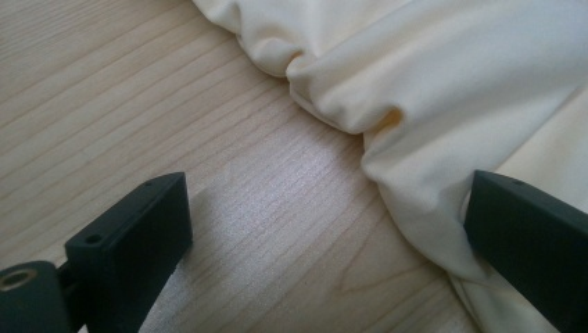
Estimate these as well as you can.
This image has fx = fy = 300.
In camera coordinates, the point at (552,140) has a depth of 92 mm.
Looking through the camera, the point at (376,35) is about 90 mm away.
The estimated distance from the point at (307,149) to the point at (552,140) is 77 mm.
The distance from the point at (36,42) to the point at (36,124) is 40 mm.
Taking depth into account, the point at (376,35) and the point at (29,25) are 145 mm apart.
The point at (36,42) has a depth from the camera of 126 mm.
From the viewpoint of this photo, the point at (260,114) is 114 mm away.
